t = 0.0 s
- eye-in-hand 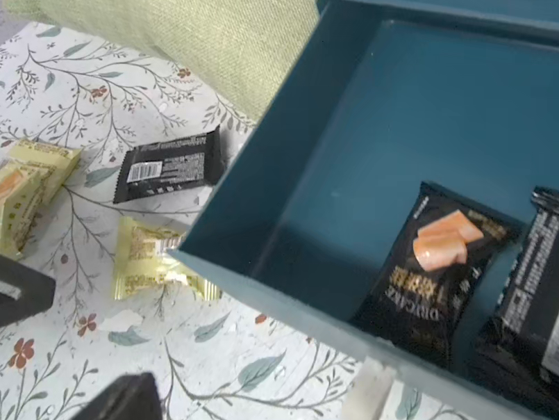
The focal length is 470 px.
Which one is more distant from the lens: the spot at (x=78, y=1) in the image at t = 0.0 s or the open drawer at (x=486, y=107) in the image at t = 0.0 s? the spot at (x=78, y=1) in the image at t = 0.0 s
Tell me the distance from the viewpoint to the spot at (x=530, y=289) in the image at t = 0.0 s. 19.1 centimeters
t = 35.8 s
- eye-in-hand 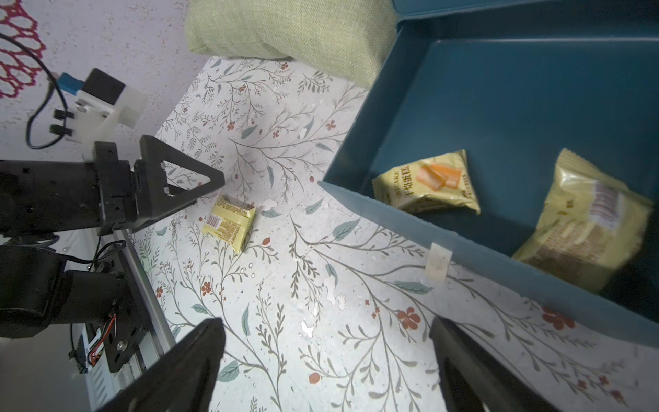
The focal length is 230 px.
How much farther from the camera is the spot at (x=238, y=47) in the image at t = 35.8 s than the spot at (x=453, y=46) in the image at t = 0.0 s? 9.3 centimeters
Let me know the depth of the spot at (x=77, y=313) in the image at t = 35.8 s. 29.3 centimeters
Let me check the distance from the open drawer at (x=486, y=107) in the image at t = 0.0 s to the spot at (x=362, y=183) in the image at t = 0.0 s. 8.2 centimeters
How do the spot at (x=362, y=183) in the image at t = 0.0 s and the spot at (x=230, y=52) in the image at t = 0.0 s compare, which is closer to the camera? the spot at (x=362, y=183) in the image at t = 0.0 s
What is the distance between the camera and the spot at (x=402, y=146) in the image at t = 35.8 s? 22.5 centimeters
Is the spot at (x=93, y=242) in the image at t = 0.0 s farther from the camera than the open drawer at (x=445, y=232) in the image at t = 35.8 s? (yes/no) yes
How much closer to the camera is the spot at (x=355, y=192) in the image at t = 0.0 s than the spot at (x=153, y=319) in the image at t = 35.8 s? 4.7 centimeters
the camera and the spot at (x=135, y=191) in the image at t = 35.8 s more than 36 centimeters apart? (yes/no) no
